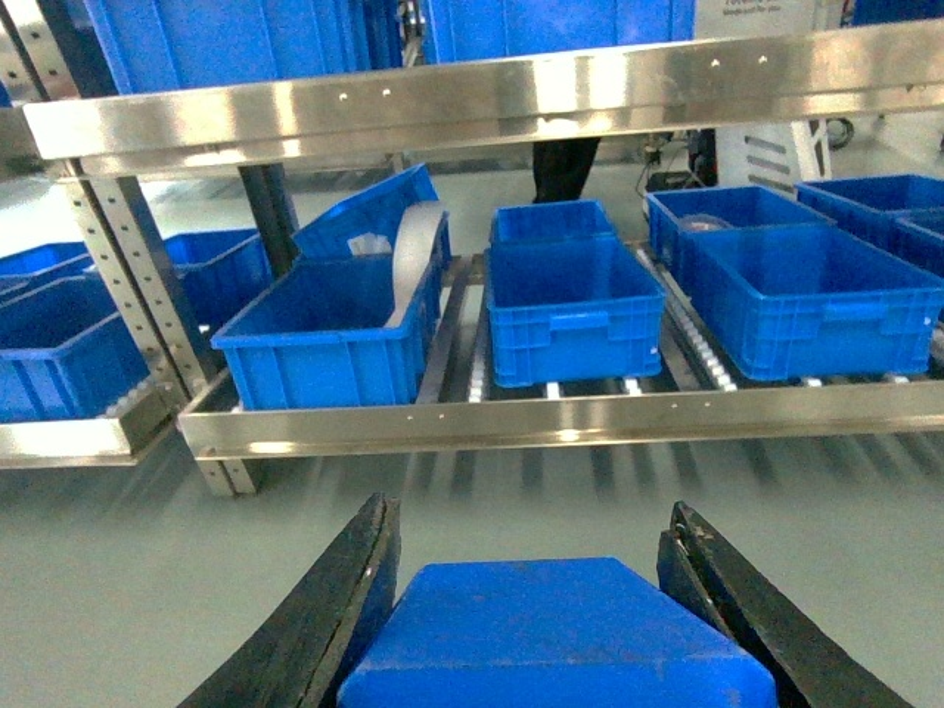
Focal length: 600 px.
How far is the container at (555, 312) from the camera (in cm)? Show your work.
Physical span ≈ 31.0 cm
Edges: (489, 316), (663, 306)
Span in the image = √((663 - 489)² + (316 - 306)²) = 174 px
Depth = focal length × physical span / span in the image = 600 × 31.0 / 174 = 106.9 cm
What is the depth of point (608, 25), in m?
0.744
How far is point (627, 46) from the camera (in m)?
0.750
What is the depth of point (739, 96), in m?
0.759
